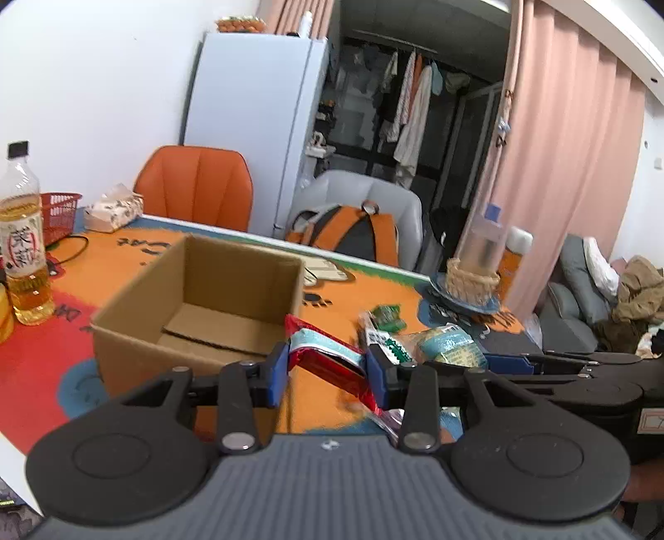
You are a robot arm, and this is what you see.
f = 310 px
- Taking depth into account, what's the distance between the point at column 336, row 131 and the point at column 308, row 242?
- My estimate is 270.7 centimetres.
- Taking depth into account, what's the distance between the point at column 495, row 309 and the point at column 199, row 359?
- My estimate is 56.0 centimetres.
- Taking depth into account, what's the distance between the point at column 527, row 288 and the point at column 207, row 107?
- My estimate is 217.8 centimetres.
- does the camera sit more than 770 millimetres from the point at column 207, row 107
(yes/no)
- yes
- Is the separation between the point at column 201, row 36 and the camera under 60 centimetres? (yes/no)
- no
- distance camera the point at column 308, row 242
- Around 94.4 centimetres.
